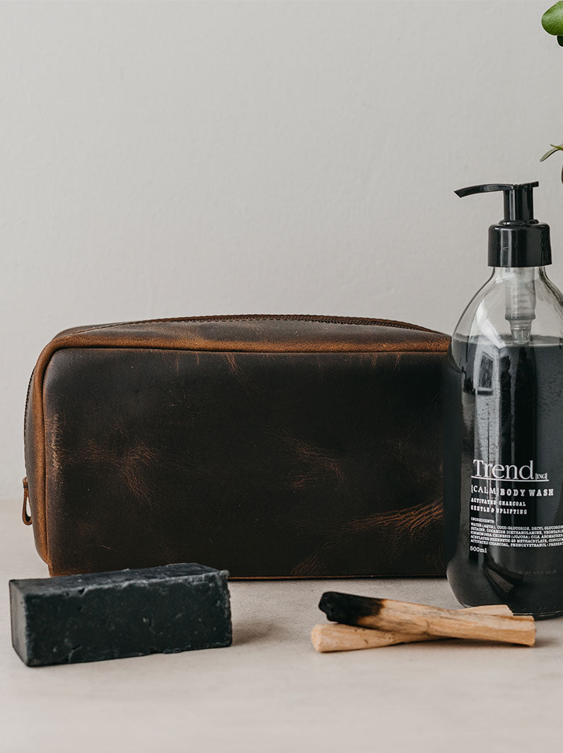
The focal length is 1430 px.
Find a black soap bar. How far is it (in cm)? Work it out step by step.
Position in the image: (119, 614)
Opposite edges: (13, 623), (230, 604)
Size in the image = √((230 − 13)² + (623 − 604)²) = 218 px
Actual size ≈ 9.7 cm
Distance = focal length × actual size / size in the image = 1430 × 9.7 / 218 = 63.6 cm
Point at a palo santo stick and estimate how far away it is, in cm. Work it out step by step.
Position in the image: (426, 620)
Opposite edges: (318, 604), (535, 633)
Size in the image = √((535 − 318)² + (633 − 604)²) = 219 px
Actual size ≈ 9.8 cm
Distance = focal length × actual size / size in the image = 1430 × 9.8 / 219 = 64.0 cm
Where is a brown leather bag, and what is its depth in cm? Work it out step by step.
Position in the image: (238, 445)
Opposite edges: (27, 448), (440, 445)
Size in the image = √((440 − 27)² + (448 − 445)²) = 413 px
Actual size ≈ 21.3 cm
Distance = focal length × actual size / size in the image = 1430 × 21.3 / 413 = 73.8 cm
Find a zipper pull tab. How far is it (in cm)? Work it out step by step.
Position in the image: (25, 499)
Opposite edges: (25, 475), (26, 525)
Size in the image = √((26 − 25)² + (525 − 475)²) = 50 px
Actual size ≈ 2.7 cm
Distance = focal length × actual size / size in the image = 1430 × 2.7 / 50 = 77.2 cm
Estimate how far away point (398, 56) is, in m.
0.940
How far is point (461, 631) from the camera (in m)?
0.642
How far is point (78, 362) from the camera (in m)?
0.733
